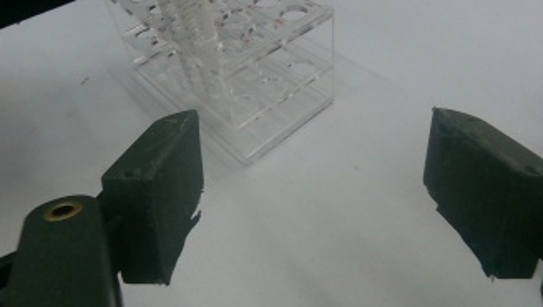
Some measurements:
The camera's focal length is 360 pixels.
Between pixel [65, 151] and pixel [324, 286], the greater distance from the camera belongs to pixel [65, 151].
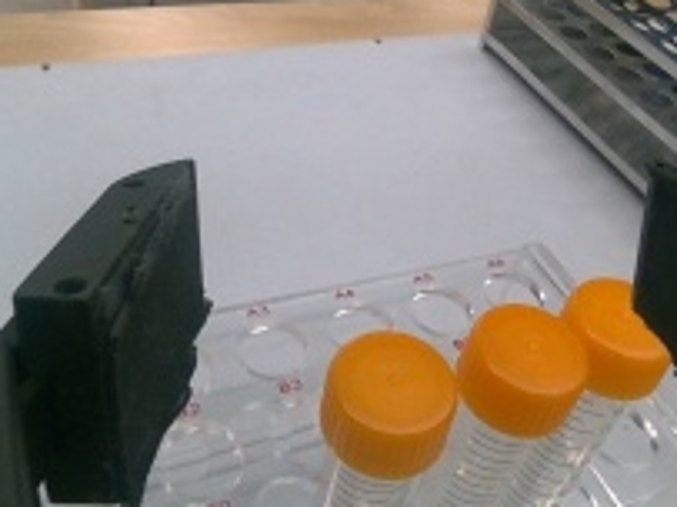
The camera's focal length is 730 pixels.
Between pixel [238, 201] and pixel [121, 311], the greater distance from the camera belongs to pixel [238, 201].
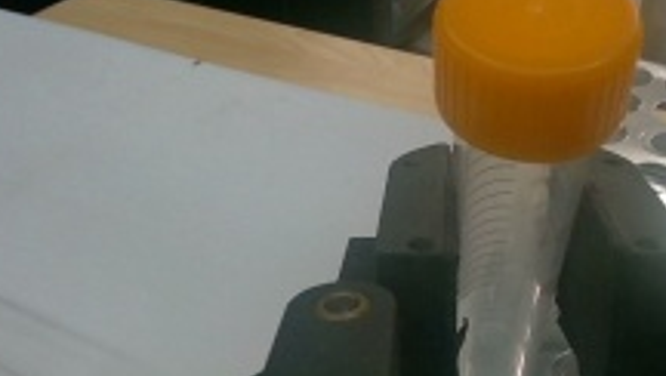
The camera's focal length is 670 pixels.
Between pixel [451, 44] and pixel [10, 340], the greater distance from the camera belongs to pixel [10, 340].
